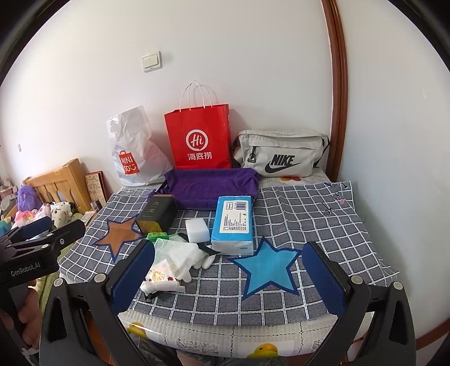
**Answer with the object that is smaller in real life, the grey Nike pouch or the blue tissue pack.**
The blue tissue pack.

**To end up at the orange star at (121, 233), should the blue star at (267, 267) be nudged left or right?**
Left.

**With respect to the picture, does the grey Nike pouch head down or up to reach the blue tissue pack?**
Down.

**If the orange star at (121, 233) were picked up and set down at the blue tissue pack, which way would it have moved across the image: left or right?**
Right.

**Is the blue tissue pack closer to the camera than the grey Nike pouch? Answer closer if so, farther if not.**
Closer.

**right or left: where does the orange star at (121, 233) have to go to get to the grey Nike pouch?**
Right.

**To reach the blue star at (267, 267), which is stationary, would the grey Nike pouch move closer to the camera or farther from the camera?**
Closer.

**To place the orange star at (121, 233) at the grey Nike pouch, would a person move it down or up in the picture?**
Up.

